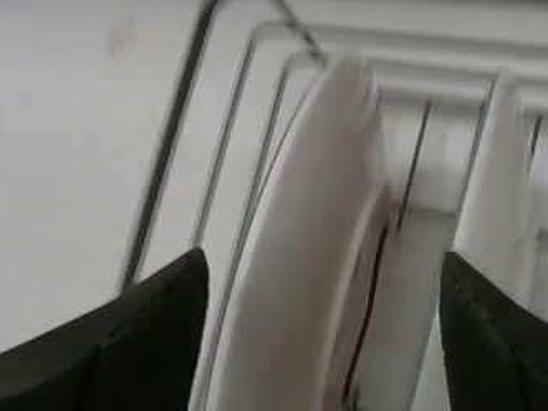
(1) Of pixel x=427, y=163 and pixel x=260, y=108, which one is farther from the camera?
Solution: pixel x=260, y=108
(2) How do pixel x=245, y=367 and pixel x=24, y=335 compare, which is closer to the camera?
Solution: pixel x=245, y=367
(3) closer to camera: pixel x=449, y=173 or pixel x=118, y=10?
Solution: pixel x=449, y=173
